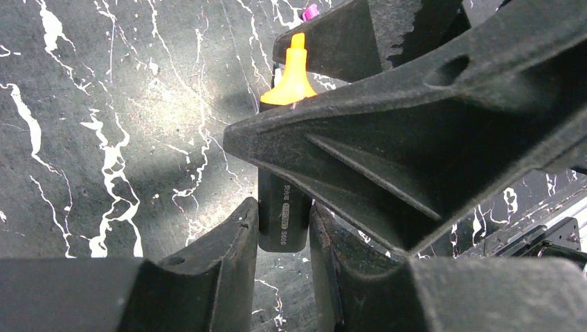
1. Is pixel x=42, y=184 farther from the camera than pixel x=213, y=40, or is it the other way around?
Pixel x=213, y=40
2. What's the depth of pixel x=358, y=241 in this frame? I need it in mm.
92 millimetres
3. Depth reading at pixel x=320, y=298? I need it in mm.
86 millimetres
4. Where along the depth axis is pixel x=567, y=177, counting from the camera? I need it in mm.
471 millimetres
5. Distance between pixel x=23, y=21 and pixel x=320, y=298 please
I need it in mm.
261 millimetres
